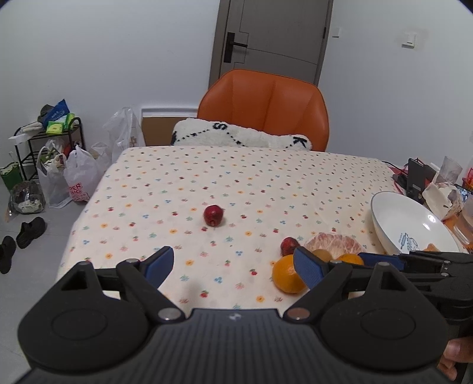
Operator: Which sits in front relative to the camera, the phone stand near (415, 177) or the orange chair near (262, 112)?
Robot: The phone stand is nearer.
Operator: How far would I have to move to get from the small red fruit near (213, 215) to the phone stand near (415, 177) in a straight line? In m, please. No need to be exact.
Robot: It's about 0.52 meters.
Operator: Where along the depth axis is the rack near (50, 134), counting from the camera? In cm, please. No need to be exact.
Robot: About 111 centimeters.
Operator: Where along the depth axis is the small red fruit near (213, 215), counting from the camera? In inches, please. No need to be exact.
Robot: Around 10 inches.
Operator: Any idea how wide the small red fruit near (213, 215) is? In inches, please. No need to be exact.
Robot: The small red fruit near (213, 215): about 1 inch.
